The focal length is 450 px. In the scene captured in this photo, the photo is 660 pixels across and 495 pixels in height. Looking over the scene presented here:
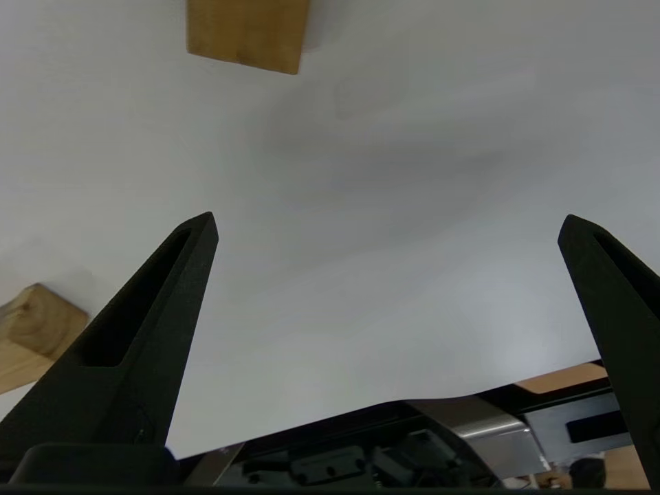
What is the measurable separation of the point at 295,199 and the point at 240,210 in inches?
1.20

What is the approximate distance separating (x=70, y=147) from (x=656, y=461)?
24.3 centimetres

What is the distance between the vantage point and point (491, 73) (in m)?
0.200

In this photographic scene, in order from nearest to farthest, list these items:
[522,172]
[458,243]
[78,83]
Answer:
1. [78,83]
2. [522,172]
3. [458,243]

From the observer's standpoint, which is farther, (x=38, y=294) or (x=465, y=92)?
(x=38, y=294)

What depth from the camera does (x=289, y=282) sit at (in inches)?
10.87

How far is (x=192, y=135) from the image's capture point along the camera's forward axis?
21.3 cm

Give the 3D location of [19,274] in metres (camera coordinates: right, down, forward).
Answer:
(-0.181, 0.016, 0.264)

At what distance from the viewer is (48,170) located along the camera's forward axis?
0.723 ft

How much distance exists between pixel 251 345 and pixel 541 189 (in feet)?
0.685

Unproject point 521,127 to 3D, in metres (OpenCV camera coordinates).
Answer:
(0.095, -0.059, 0.216)

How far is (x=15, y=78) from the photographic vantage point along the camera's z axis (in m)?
0.190

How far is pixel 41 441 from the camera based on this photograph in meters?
0.066

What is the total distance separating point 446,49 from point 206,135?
0.382ft

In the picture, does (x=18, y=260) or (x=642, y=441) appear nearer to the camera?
(x=642, y=441)

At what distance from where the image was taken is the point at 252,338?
11.98 inches

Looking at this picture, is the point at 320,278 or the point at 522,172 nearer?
the point at 522,172

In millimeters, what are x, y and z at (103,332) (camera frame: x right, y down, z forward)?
(-44, 17, 87)

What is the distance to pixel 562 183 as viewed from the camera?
236mm

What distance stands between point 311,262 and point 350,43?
4.95 inches

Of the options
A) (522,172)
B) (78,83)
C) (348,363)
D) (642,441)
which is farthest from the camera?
(348,363)

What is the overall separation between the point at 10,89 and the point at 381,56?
0.159 meters

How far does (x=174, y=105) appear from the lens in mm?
202
